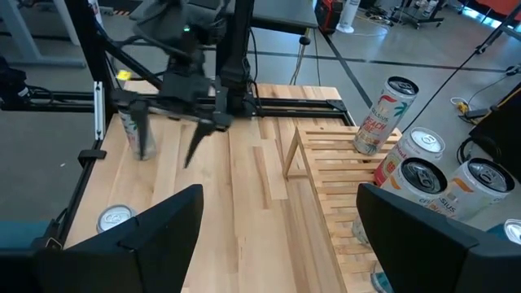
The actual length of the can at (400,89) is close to 16 cm.
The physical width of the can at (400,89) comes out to 5 cm.
